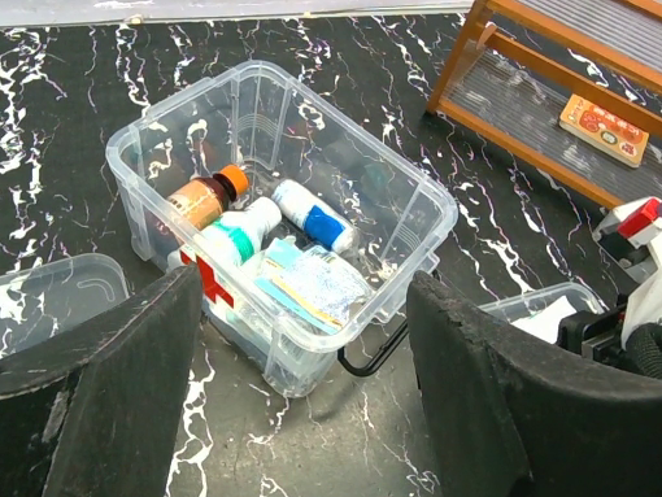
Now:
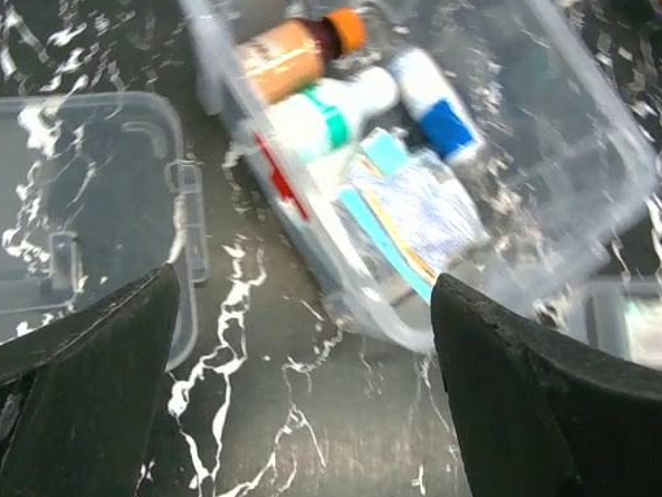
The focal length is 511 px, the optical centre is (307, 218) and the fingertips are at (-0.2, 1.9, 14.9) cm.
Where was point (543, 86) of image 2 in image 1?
[387, 187]
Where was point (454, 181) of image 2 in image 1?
[339, 258]
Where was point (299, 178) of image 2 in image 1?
[228, 272]
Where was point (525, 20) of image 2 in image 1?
[360, 148]
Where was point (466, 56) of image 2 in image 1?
[326, 180]
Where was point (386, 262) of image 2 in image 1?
[302, 322]
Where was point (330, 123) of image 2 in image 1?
[237, 241]
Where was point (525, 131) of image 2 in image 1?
[384, 218]
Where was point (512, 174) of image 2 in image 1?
[383, 249]
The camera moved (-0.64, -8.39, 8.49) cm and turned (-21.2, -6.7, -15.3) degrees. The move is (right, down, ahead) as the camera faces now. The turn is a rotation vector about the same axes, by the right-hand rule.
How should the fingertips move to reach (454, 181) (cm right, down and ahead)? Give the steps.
In image 1: (339, 258)
Lens distortion: small
Without the rotation = (339, 258) rotated by (21.2, 6.7, 15.3) degrees = (416, 82)
Disparity in y = 82 - 181 = -99 px
Pixels from centre = 82 - 218 = -136 px
Depth = (focal length * move down - pixels from centre * move ahead) / disparity = (511 * (-8.39) - (-136) * 8.49) / (-99) = (-4287.29 - (-1154.64)) / (-99) = -3132.65 / (-99) = 31.6 cm
Right of the camera = (x - centre x) * depth / focal length = (454 - 307) * 31.6 / 511 = 9.1 cm
Down from the camera = (y - centre y) * depth / focal length = (181 - 218) * 31.6 / 511 = -2.3 cm
Offset = (right, down, depth) - fingertips = (9.1, -2.3, 31.6) - (-0.2, 1.9, 14.9) = (9.3, -4.2, 16.7) cm
Would the fingertips close on that exact spot? no
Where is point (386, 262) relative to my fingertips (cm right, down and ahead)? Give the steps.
In image 1: (302, 322)
Lens distortion: small
Without the rotation = (302, 322) rotated by (21.2, 6.7, 15.3) degrees = (360, 136)
Disparity in y = 136 - 262 = -126 px
Pixels from centre = 136 - 218 = -82 px
Depth = (focal length * move down - pixels from centre * move ahead) / disparity = (511 * (-8.39) - (-82) * 8.49) / (-126) = (-4287.29 - (-696.18)) / (-126) = -3591.11 / (-126) = 28.5 cm
Right of the camera = (x - centre x) * depth / focal length = (386 - 307) * 28.5 / 511 = 4.4 cm
Down from the camera = (y - centre y) * depth / focal length = (262 - 218) * 28.5 / 511 = 2.5 cm
Offset = (right, down, depth) - fingertips = (4.4, 2.5, 28.5) - (-0.2, 1.9, 14.9) = (4.6, 0.6, 13.6) cm
Would the fingertips close on that exact spot? no
